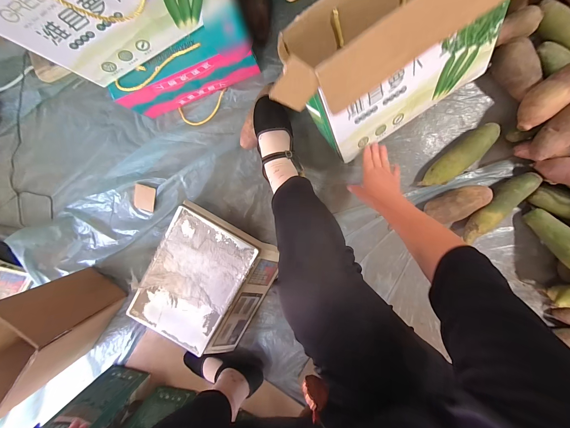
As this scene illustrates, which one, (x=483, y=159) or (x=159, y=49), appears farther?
(x=483, y=159)

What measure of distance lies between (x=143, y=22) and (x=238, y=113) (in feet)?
0.856

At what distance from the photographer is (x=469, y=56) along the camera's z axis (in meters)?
0.472

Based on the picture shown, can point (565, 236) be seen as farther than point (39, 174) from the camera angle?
No

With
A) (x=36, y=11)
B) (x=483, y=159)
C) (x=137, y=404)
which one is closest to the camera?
(x=36, y=11)

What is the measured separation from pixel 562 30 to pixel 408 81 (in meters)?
0.417

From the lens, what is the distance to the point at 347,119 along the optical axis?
47.3 centimetres

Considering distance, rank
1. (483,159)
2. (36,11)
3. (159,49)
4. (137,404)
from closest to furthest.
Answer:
1. (36,11)
2. (159,49)
3. (483,159)
4. (137,404)

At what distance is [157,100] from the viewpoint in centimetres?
61.3

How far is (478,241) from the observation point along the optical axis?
0.651 m

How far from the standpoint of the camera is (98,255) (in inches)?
31.05

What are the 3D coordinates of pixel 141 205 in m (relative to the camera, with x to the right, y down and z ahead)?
(-0.427, -0.025, 0.724)

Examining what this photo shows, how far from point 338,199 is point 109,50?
59.8 centimetres

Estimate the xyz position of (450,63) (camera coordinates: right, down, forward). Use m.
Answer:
(0.317, -0.288, 0.468)

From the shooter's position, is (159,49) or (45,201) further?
(45,201)

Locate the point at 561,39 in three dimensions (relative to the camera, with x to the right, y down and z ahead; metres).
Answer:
(0.619, -0.390, 0.544)

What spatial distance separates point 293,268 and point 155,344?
72.6 cm

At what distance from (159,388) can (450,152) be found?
1.066 m

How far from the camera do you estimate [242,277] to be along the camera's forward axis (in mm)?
608

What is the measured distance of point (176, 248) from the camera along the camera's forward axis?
0.620 m

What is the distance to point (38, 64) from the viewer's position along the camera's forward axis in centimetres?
68.6

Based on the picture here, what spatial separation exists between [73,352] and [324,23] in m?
1.021

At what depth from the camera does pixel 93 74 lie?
1.673ft
